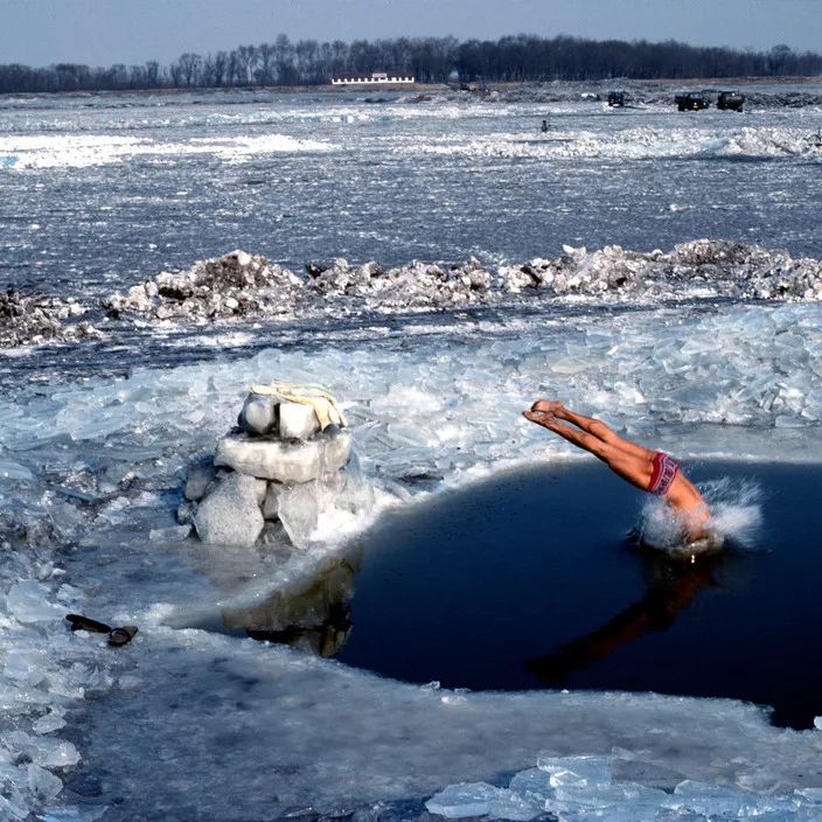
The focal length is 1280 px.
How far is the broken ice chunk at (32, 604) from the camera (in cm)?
654.7
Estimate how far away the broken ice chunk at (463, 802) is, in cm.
471.9
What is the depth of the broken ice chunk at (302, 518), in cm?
771.1
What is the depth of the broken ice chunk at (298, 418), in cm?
769.1
